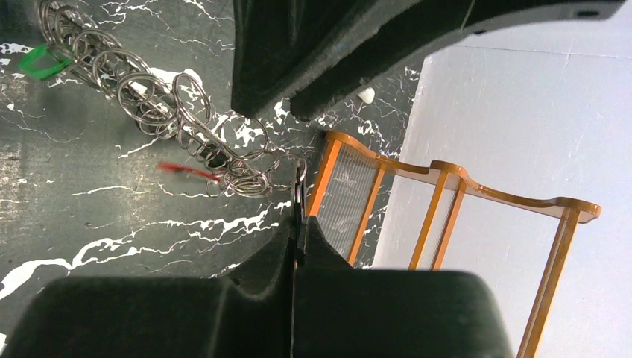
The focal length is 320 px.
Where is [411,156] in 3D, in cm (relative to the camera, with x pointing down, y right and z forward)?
(-5.4, 20.1, 68.9)

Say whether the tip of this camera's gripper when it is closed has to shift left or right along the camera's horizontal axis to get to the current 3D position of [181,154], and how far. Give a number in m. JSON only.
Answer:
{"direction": "left", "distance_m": 0.108}

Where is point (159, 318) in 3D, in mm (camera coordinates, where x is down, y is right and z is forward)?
(13, -15, 31)

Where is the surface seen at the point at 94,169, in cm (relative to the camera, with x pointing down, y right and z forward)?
(-0.9, -15.7, 22.6)

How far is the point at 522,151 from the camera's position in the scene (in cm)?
57.4

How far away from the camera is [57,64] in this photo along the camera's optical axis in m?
0.194

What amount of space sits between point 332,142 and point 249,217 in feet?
0.469

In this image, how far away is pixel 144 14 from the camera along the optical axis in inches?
8.86

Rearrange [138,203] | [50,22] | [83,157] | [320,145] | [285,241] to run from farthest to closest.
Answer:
1. [320,145]
2. [138,203]
3. [83,157]
4. [50,22]
5. [285,241]

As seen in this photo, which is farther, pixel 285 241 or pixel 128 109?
pixel 128 109

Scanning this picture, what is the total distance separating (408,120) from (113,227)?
56.4 cm

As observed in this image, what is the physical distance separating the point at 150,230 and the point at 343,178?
0.920 ft

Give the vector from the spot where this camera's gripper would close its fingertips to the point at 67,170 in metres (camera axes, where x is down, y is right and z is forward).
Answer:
(-0.026, -0.158, 0.064)

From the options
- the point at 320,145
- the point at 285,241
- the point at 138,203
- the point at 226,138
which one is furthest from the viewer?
the point at 320,145

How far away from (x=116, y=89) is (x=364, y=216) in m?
0.421

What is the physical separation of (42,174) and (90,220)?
0.045 m

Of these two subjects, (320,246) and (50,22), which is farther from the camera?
(50,22)

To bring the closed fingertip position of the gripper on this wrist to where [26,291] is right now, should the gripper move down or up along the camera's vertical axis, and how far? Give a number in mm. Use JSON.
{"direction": "down", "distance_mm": 55}

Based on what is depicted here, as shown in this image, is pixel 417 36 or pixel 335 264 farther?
pixel 417 36

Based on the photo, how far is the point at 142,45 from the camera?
0.753 ft

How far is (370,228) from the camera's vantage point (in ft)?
2.108

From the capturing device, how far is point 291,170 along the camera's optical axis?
0.400m

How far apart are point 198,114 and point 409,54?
0.692 ft

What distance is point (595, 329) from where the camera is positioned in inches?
20.26

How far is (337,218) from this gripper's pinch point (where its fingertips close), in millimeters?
378

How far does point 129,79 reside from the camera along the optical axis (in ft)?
0.731

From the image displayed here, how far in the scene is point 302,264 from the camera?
0.282 feet
